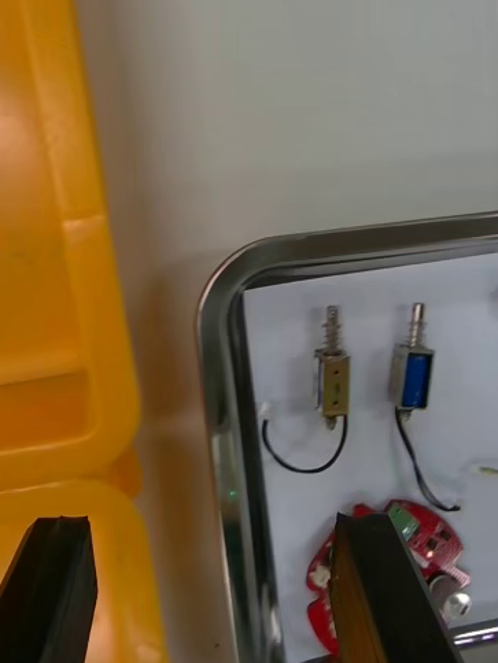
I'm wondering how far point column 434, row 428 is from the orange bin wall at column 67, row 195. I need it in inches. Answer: I get 8.7 in.
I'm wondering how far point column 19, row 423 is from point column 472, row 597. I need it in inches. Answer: I get 10.7 in.
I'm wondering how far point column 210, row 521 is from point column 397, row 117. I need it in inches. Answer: I get 8.8 in.
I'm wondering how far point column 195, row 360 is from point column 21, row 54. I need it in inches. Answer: I get 6.3 in.
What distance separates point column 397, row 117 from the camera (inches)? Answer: Roughly 10.1 in from the viewpoint.
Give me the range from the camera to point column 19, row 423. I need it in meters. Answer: Its depth is about 0.213 m.
